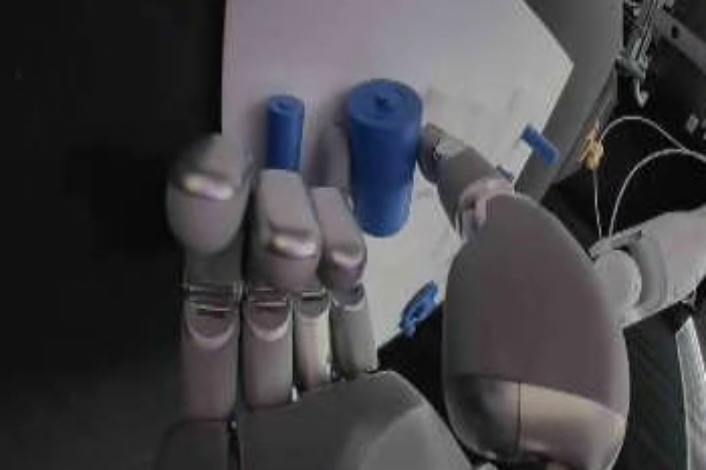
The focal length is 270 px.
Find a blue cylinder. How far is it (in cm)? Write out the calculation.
Pixel: (384, 118)
Edge pixels: (351, 158), (414, 158)
Span in the image = 414 - 351 = 63 px
Actual span ~ 2.7 cm
Depth = focal length * actual span / span in the image = 270 * 2.7 / 63 = 11.6 cm
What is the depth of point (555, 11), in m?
0.184
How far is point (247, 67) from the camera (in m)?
0.083
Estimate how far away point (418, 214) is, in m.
0.220
